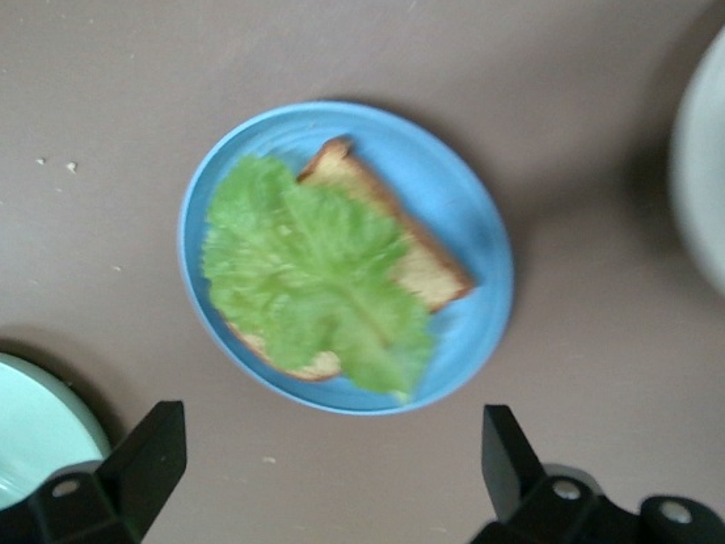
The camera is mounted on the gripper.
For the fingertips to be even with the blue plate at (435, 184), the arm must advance 0.107 m.
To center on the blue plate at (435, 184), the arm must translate right.
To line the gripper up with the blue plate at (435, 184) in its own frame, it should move 0.044 m right and 0.072 m up.
